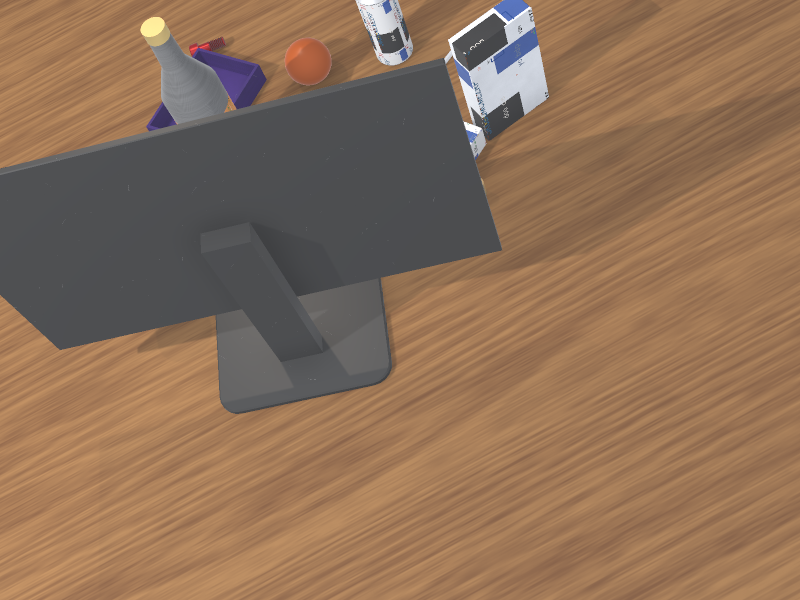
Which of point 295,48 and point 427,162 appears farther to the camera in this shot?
point 295,48

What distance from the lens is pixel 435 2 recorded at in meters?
1.738

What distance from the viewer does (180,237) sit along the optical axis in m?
1.289

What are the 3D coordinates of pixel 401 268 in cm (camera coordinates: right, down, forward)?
(0.2, -3.6, 139.7)

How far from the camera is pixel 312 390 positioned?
4.836 ft

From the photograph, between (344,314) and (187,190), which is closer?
(187,190)

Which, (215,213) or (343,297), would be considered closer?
(215,213)

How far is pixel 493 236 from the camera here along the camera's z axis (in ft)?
4.467

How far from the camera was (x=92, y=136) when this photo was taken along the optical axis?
5.797ft

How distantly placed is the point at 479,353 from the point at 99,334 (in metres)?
0.455

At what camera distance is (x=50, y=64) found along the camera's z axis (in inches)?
73.11

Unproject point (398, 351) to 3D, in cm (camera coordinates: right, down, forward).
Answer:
(-0.2, 6.3, 148.4)

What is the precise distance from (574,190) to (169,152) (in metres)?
0.578

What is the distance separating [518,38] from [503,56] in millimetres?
28

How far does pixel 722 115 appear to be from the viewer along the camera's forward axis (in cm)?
153.7

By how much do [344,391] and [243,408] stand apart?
0.416 feet

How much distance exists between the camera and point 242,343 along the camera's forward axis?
1.529 metres
